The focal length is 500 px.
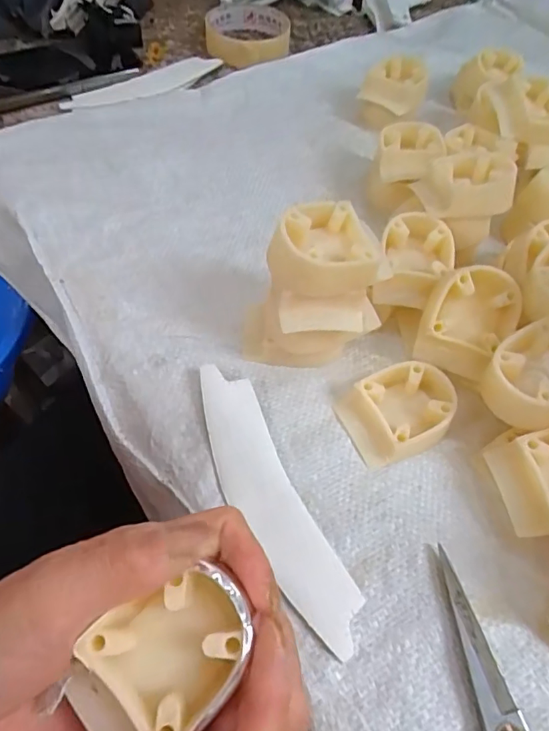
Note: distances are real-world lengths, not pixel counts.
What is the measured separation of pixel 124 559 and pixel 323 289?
6.34 inches

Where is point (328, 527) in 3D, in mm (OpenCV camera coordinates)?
(27, 82, 254)

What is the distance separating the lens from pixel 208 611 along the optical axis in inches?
6.87

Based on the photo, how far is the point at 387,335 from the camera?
32.3cm

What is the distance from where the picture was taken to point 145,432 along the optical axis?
280 mm

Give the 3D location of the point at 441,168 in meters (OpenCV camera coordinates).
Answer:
(0.112, -0.133, 0.337)

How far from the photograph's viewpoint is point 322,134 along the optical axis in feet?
1.473

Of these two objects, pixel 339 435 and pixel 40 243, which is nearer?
pixel 339 435

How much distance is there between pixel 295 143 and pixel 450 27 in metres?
0.295

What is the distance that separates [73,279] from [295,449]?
0.185m

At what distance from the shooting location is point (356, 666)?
221 millimetres

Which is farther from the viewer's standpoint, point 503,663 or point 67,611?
point 503,663

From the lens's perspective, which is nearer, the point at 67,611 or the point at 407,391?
the point at 67,611

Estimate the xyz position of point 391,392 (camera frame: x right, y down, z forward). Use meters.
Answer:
(0.069, 0.016, 0.295)

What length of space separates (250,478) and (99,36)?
473mm

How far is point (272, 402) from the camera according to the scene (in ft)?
0.951

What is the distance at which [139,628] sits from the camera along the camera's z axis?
16.9cm

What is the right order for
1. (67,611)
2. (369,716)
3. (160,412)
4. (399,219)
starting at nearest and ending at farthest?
(67,611) < (369,716) < (160,412) < (399,219)

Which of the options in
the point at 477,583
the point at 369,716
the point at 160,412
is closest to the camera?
the point at 369,716

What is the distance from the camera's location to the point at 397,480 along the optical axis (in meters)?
0.270

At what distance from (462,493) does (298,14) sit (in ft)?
1.901

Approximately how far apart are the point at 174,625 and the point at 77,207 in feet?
0.962

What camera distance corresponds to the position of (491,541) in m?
0.257
